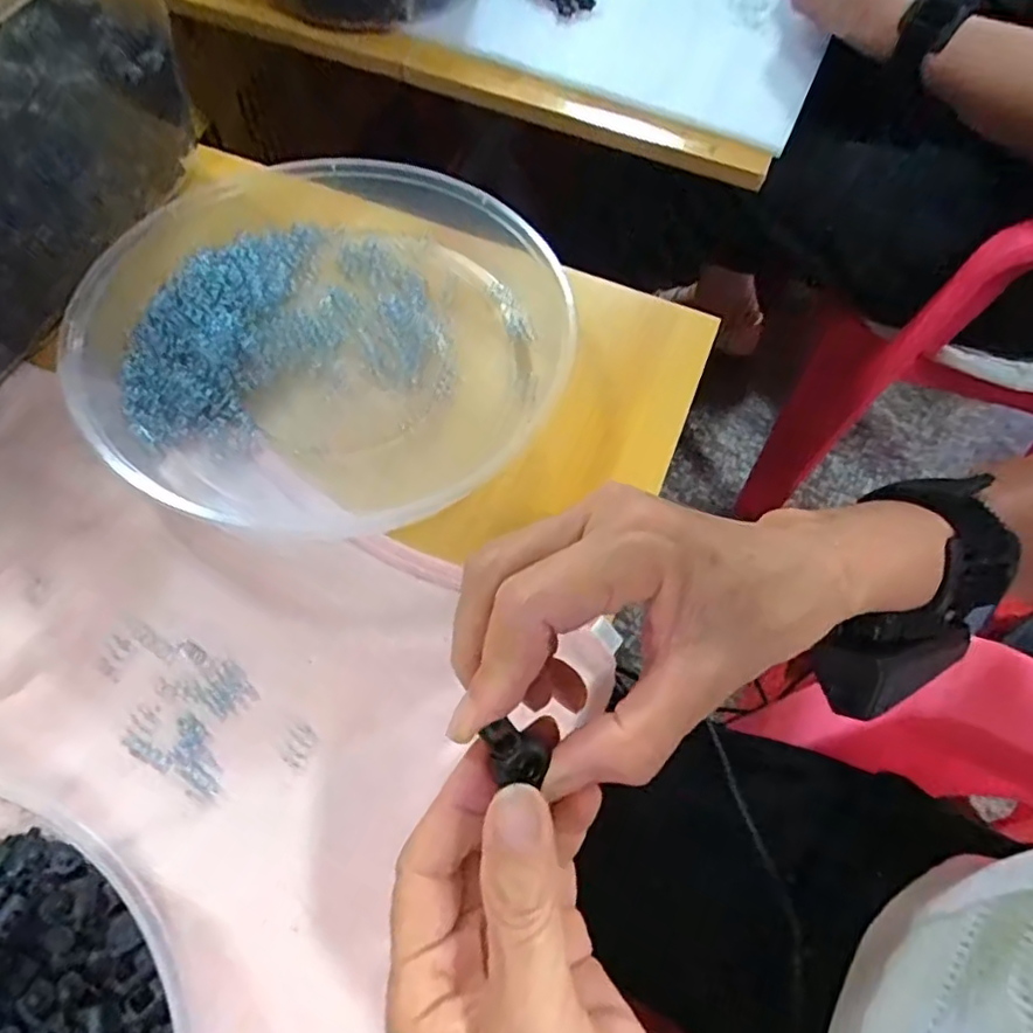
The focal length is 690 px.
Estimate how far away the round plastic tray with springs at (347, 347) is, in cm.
35.0
